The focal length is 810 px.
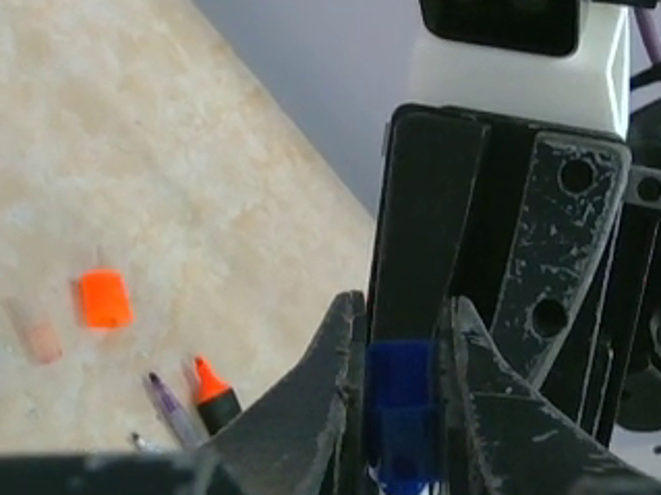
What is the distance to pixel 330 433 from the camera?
0.086 meters

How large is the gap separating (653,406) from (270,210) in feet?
1.344

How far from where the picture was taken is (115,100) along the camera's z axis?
1.933ft

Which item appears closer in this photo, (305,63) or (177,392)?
(177,392)

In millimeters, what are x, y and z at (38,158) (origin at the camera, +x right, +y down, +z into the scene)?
(-179, -55, 514)

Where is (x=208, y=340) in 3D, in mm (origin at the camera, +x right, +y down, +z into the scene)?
(-80, 61, 549)

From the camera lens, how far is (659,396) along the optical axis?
0.300 meters

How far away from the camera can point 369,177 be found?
2.593 feet

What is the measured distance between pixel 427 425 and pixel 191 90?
575 millimetres

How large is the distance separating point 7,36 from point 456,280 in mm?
452

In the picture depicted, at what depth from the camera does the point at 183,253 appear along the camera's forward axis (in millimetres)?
570

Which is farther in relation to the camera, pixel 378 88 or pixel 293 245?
pixel 378 88

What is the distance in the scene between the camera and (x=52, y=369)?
0.454 meters

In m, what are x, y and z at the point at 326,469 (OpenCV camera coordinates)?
(0.000, 0.020, 0.076)

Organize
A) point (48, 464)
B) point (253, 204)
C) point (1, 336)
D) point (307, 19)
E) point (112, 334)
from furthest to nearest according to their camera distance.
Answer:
point (307, 19) > point (253, 204) > point (112, 334) > point (1, 336) > point (48, 464)

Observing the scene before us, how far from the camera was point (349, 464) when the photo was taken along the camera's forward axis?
90mm

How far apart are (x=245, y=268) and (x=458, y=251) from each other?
43.2 cm

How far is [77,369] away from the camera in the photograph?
1.532 ft

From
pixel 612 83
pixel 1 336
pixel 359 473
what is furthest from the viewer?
pixel 1 336

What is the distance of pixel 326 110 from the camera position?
2.584ft

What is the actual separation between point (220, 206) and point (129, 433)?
8.04 inches

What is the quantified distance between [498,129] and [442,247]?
3.1cm

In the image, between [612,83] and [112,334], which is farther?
[112,334]
